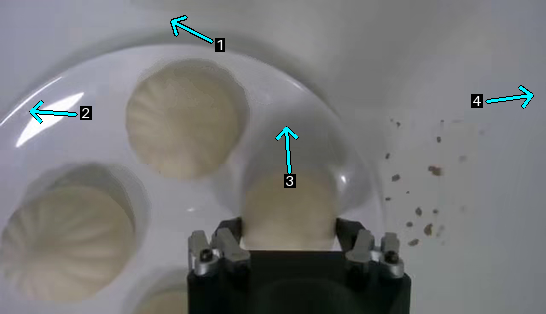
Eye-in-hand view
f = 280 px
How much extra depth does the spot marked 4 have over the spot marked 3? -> 47 mm
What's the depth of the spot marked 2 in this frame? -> 194 mm
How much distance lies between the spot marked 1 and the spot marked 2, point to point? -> 122 mm
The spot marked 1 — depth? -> 226 mm
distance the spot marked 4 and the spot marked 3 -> 253 mm
